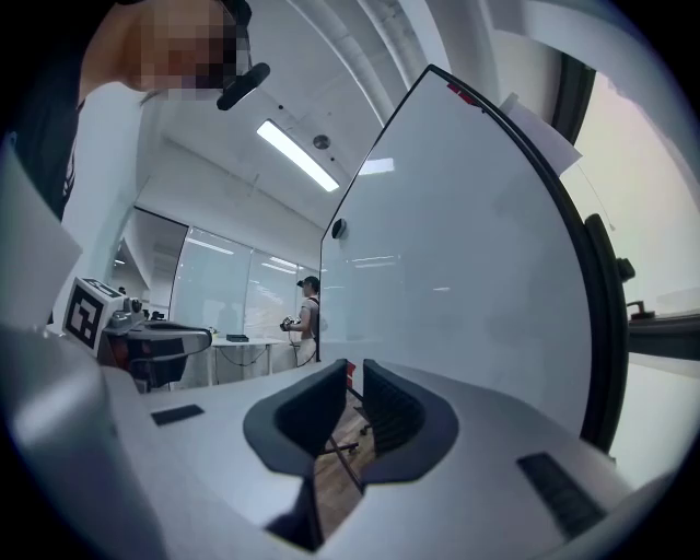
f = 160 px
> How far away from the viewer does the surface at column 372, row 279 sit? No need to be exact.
Close to 50 cm.
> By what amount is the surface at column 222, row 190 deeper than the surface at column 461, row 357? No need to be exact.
193 cm, approximately.
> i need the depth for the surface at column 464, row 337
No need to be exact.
Roughly 22 cm.
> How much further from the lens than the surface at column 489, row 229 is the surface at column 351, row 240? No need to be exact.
Close to 50 cm.
